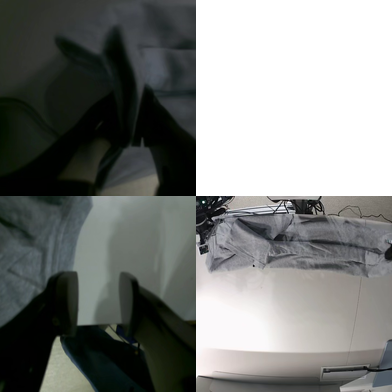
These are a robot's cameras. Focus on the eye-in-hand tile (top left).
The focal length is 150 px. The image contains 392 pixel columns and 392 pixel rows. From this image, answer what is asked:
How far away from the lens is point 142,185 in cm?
17.3

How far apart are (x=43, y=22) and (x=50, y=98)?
0.082 m

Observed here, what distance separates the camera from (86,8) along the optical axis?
0.565ft

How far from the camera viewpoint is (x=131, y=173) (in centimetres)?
17.2

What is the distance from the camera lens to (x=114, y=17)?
0.540 ft

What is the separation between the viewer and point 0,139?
183 millimetres

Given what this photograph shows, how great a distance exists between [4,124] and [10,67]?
62 mm

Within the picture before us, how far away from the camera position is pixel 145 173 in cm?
17.1

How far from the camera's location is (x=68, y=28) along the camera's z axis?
0.173 metres

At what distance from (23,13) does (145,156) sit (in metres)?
0.206

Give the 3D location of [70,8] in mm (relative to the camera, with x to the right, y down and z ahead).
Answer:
(-29, -99, 173)

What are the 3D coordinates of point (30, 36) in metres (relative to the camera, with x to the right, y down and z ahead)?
(-0.069, -0.065, 0.176)

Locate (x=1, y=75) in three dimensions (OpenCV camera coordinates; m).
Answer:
(-0.098, -0.024, 0.180)

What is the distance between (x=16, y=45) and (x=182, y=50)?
18.6cm

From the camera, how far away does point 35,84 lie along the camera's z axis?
0.588ft

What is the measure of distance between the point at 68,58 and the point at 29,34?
0.046 m

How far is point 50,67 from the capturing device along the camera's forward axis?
6.99 inches

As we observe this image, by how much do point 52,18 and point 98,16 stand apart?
4.9cm
